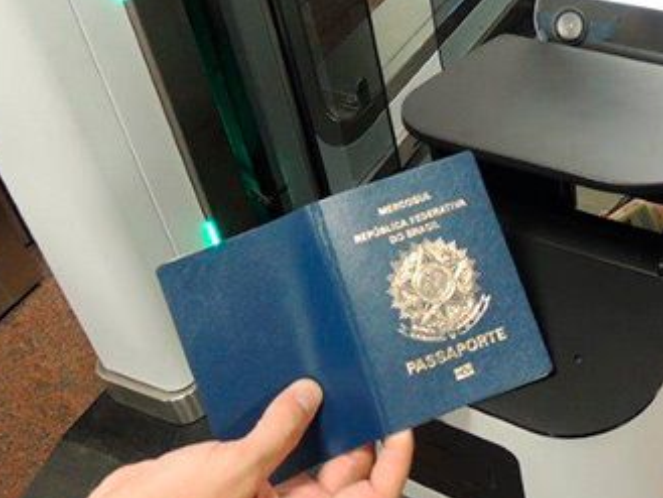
Measure the width of the passport cover near 359,311 from the image.
A) 17 cm
B) 36 cm
C) 76 cm
D) 162 cm

A)

